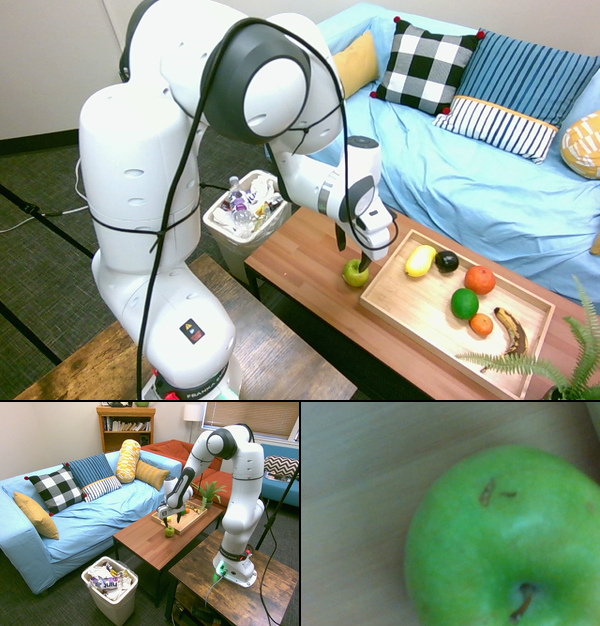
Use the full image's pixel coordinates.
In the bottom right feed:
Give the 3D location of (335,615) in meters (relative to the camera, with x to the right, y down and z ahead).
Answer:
(-0.041, 0.036, 0.240)

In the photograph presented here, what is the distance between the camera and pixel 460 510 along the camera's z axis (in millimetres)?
185

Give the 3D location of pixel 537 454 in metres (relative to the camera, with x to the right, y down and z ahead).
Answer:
(0.026, -0.018, 0.197)

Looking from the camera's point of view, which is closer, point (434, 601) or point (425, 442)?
point (434, 601)

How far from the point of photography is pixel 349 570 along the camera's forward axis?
23.9 cm

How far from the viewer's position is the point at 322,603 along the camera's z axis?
0.785 ft

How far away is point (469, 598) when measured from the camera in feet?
0.599

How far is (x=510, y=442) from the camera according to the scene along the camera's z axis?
0.793 ft

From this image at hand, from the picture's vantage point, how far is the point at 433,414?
0.779ft

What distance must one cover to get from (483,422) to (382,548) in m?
0.059

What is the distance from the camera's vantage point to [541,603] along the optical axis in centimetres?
18.6

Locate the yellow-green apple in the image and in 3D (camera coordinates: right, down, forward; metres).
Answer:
(520, 564), at (0.019, 0.014, 0.181)

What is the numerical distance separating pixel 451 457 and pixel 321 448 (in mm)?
47

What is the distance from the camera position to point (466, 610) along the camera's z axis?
7.21 inches

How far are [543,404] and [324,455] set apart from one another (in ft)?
0.269
